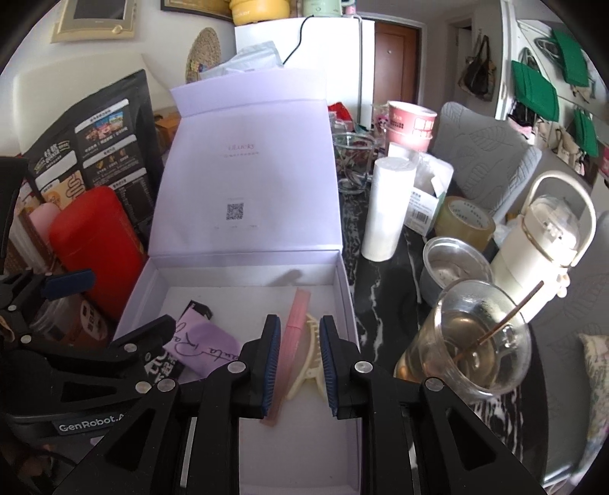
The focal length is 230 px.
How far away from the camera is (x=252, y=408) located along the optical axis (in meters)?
0.064

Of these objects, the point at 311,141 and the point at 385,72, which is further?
the point at 385,72

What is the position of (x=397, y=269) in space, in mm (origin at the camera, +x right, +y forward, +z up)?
(129, 289, -13)

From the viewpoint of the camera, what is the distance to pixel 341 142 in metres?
0.393

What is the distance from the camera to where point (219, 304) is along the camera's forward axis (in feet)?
0.836

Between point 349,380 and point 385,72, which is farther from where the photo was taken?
point 385,72

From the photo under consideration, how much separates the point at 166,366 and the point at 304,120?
0.324m

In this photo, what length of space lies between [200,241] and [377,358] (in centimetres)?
22.0

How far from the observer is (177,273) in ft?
0.841

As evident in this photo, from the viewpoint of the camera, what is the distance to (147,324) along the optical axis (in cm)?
11.0

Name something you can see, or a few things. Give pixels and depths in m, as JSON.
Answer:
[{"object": "cream hair clip", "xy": [310, 358], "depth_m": 0.191}, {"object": "lilac box", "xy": [341, 275], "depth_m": 0.224}, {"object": "pink stick", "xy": [290, 335], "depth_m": 0.200}]

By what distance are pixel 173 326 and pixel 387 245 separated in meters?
0.251

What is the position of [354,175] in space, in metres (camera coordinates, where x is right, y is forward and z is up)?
(0.109, 0.436, 0.167)

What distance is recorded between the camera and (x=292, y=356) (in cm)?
18.9

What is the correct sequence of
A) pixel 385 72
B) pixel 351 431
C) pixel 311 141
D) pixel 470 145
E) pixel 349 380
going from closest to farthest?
1. pixel 349 380
2. pixel 351 431
3. pixel 311 141
4. pixel 470 145
5. pixel 385 72

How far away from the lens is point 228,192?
9.72 inches

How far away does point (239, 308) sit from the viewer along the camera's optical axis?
25.1 cm

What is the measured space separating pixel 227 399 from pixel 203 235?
0.208 metres
